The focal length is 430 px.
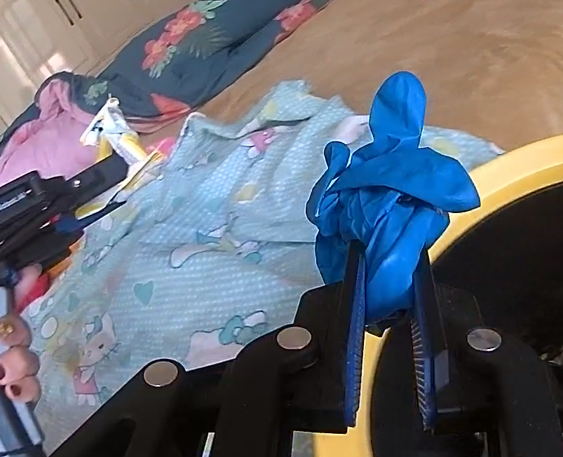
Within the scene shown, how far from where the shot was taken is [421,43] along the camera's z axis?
0.527m

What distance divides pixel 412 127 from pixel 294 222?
0.265 metres

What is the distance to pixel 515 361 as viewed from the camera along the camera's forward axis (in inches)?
2.64

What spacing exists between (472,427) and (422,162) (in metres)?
0.073

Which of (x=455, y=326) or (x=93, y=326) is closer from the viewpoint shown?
(x=455, y=326)

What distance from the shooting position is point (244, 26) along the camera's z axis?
0.988m

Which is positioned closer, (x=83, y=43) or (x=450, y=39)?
(x=450, y=39)

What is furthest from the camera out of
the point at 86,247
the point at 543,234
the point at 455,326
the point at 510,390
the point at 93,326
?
the point at 86,247

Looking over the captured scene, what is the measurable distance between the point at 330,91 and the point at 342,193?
0.502 meters

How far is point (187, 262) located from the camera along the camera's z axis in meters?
0.411

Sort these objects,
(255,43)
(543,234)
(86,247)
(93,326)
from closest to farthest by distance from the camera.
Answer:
(543,234)
(93,326)
(86,247)
(255,43)

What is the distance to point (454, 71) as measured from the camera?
0.415 m

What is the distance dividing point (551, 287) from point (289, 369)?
273mm

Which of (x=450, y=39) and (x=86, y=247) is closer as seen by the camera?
(x=450, y=39)

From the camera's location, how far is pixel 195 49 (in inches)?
38.47

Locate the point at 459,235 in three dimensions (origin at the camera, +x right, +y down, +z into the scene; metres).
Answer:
(0.100, 0.006, 0.231)

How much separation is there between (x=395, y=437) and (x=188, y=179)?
17.94 inches

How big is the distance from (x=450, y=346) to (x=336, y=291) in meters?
0.031

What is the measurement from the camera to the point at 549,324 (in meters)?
0.303

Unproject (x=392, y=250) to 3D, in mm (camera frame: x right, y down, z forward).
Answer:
(28, 6, 107)

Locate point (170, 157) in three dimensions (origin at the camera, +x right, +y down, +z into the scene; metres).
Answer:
(-0.195, -0.115, 0.725)

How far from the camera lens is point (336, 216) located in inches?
4.90

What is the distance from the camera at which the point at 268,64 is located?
3.001 feet
